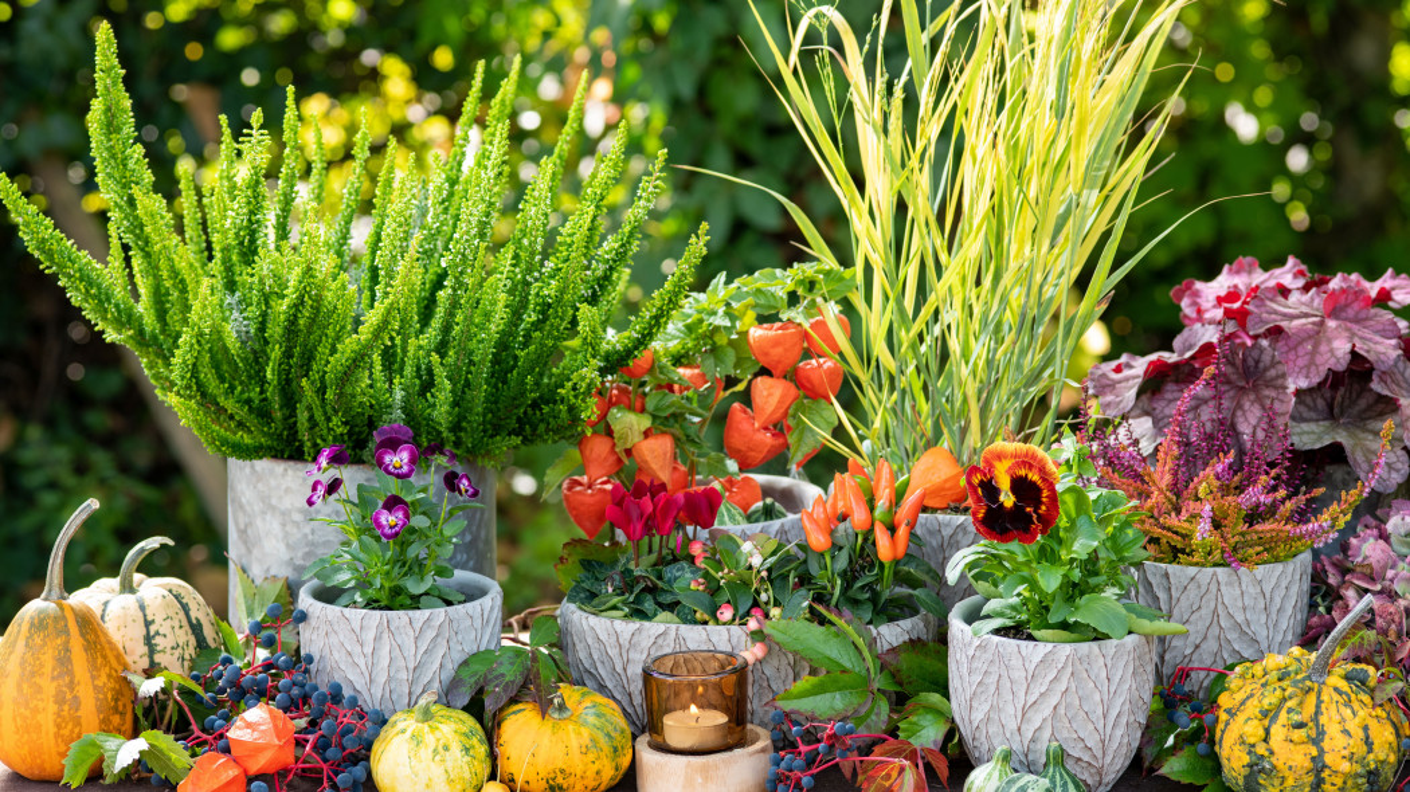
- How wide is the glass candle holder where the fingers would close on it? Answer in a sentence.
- The width across the glass candle holder works out to 5.8 cm.
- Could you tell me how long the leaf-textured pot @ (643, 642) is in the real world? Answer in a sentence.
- The length of the leaf-textured pot @ (643, 642) is about 22.3 cm.
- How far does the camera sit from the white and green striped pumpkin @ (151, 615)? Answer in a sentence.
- The depth of the white and green striped pumpkin @ (151, 615) is 110.5 cm.
